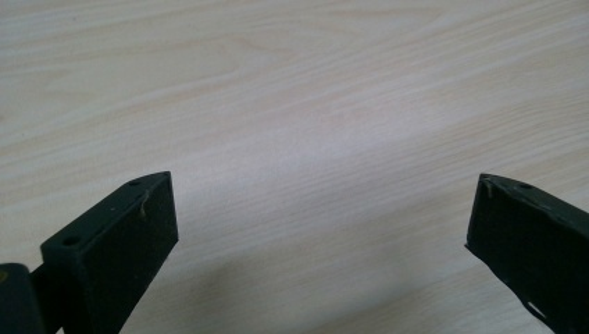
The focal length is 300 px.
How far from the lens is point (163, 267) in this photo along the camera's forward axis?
10.9 cm

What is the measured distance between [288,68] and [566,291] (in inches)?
5.33

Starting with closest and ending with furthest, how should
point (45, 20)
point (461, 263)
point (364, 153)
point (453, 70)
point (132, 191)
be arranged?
point (132, 191)
point (461, 263)
point (364, 153)
point (453, 70)
point (45, 20)

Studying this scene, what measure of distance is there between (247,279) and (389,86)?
11.1 centimetres

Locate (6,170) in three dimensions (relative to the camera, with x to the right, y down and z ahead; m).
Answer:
(-0.125, 0.001, 0.130)

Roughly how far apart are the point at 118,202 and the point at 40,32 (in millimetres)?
170

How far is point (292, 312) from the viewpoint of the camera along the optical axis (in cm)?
10.3

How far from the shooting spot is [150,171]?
0.423ft

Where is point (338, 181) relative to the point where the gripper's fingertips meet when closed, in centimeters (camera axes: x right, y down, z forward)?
(0.9, -0.1, 1.2)

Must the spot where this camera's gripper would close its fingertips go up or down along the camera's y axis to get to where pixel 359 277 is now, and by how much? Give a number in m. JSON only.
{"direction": "down", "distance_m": 0.032}

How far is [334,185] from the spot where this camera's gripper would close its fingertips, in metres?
0.013

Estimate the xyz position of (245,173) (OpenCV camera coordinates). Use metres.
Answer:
(-0.021, 0.003, 0.128)

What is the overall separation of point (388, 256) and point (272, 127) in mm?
74

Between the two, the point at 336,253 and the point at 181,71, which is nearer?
the point at 336,253

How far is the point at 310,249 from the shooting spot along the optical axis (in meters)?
0.113

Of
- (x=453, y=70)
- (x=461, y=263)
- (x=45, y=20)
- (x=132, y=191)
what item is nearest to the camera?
(x=132, y=191)

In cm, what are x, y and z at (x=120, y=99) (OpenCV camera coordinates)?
(-8.6, -3.3, 14.8)

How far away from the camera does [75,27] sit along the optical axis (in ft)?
0.572

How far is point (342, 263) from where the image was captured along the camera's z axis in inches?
4.35

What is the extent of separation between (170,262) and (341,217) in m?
0.067

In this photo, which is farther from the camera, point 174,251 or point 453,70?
point 453,70

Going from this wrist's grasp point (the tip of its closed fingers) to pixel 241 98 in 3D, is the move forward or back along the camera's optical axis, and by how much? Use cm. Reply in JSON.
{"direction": "forward", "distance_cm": 3.4}

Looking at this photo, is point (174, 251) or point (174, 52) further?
point (174, 52)

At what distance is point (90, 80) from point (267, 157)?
10.5 centimetres

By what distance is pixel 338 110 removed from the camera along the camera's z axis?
0.144 m

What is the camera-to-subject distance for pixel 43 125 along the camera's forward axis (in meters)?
0.141

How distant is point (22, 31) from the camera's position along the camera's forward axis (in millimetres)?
173
